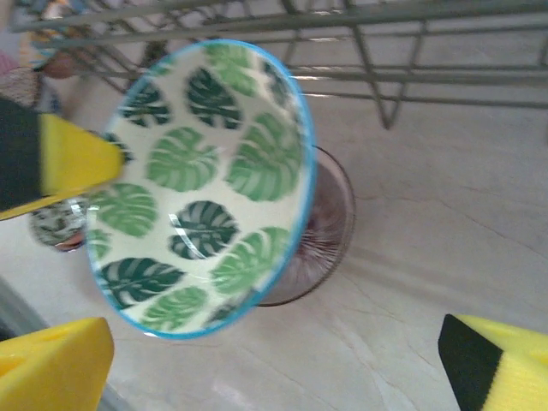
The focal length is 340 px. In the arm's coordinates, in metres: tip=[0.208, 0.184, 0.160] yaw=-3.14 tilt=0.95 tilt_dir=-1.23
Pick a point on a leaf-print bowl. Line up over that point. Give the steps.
Leaf-print bowl: at (194, 233)
Where the gripper would land: (373, 345)
Error right in the image ≈ -0.069 m
Error up in the image ≈ 0.055 m
Image right, in the arm's axes = (cos(yaw), sin(yaw)) = (cos(-3.14), sin(-3.14)) = (-1.000, -0.002)
Image up, in the arm's axes = (-sin(yaw), cos(yaw)) = (0.002, -1.000)
Move = error right × image right + error up × image up = -0.069 × (-1.000, -0.002) + 0.055 × (0.002, -1.000) = (0.069, -0.055) m
Target = tip + move = (0.208, 0.184) + (0.069, -0.055) = (0.277, 0.129) m
Distance to move = √(0.069² + (-0.055)²) = 0.088 m
Lined up before the move (within 0.02 m)? 0.088 ≥ 0.02, so no
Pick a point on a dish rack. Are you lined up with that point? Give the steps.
Dish rack: at (426, 68)
Where the gripper would land: (373, 345)
Error right in the image ≈ 0.069 m
Error up in the image ≈ 0.204 m
Image right, in the arm's axes = (cos(yaw), sin(yaw)) = (cos(-3.14), sin(-3.14)) = (-1.000, -0.002)
Image up, in the arm's axes = (-sin(yaw), cos(yaw)) = (0.002, -1.000)
Move = error right × image right + error up × image up = 0.069 × (-1.000, -0.002) + 0.204 × (0.002, -1.000) = (-0.069, -0.204) m
Target = tip + move = (0.208, 0.184) + (-0.069, -0.204) = (0.139, -0.020) m
Distance to move = √((-0.069)² + (-0.204)²) = 0.215 m
Lined up (within 0.02 m)? 0.215 ≥ 0.02, so no
